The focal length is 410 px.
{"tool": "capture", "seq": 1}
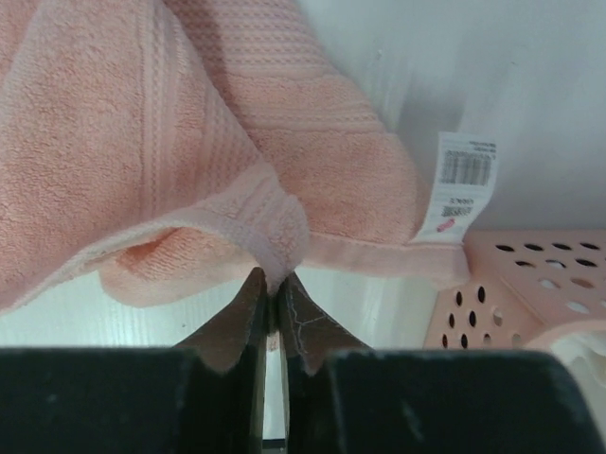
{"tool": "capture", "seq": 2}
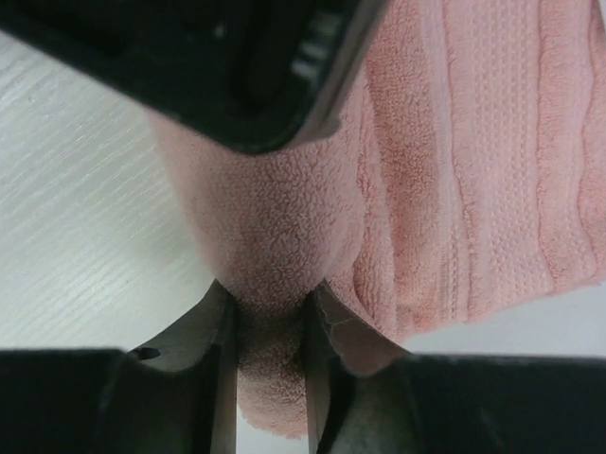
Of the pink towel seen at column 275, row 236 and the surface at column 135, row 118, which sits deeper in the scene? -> the surface at column 135, row 118
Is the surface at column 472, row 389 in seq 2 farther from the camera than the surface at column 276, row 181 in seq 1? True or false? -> false
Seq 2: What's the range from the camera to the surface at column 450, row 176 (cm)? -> about 15.8 cm
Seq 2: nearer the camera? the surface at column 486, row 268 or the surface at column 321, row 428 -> the surface at column 321, row 428
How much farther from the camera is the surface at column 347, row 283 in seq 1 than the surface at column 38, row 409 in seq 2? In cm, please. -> 19.7 cm
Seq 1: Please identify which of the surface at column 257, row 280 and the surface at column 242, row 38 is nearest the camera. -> the surface at column 257, row 280
